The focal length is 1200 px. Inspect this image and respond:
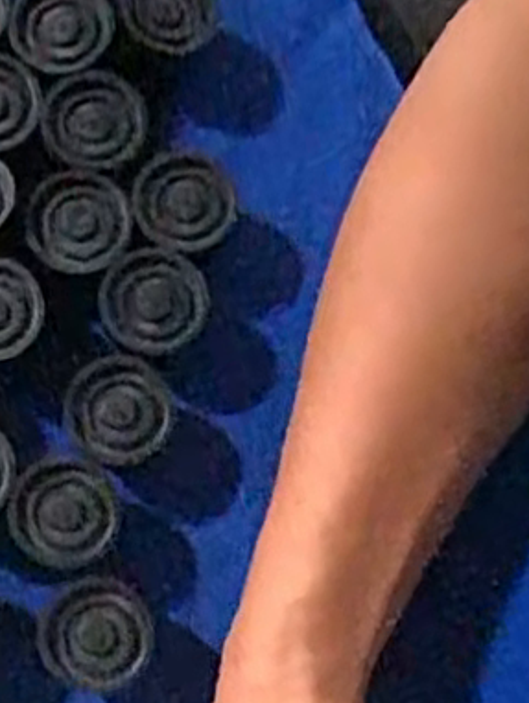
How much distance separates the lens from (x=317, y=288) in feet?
1.365

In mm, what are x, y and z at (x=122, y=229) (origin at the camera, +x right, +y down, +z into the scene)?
(-47, -41, 398)

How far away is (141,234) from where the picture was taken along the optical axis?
0.398 metres

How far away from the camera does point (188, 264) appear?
0.397m

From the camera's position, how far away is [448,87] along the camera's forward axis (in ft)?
1.301

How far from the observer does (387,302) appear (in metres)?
0.382

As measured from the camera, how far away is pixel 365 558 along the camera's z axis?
13.93 inches

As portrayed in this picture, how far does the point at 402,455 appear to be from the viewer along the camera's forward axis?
0.364 m

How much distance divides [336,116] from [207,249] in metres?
0.071

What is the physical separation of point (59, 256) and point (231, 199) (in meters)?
0.061

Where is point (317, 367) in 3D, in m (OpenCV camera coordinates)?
(0.017, 0.005, 0.384)

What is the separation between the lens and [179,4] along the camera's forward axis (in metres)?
0.416

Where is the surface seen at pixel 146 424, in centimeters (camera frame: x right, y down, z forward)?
(-3.8, 2.4, 38.5)

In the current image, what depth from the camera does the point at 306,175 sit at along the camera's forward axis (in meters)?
0.415

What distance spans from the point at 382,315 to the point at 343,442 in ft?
0.145

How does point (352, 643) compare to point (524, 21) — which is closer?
point (352, 643)

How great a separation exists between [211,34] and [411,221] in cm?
10.1

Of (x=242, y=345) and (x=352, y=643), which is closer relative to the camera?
(x=352, y=643)

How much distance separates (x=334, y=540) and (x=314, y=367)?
2.42 inches

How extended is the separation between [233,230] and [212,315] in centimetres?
3.0
